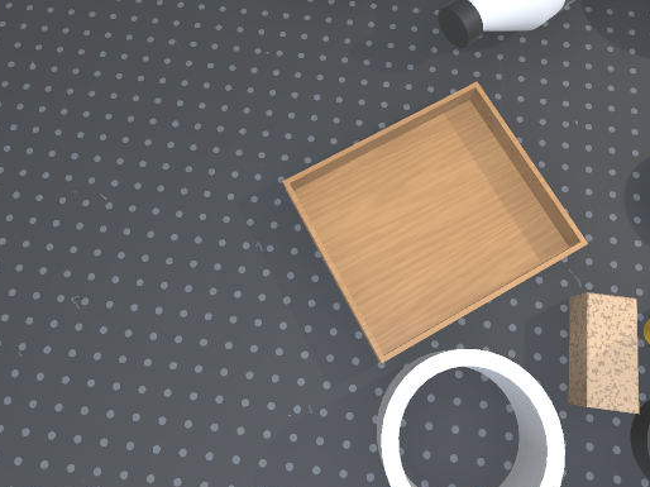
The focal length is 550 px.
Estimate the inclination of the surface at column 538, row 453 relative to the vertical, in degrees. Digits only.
0
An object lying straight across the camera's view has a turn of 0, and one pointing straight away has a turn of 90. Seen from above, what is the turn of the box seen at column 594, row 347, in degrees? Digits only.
82
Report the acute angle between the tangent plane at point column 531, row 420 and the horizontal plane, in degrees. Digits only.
90
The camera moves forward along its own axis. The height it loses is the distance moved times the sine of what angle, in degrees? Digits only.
78
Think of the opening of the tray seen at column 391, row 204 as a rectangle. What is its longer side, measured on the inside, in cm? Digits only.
14
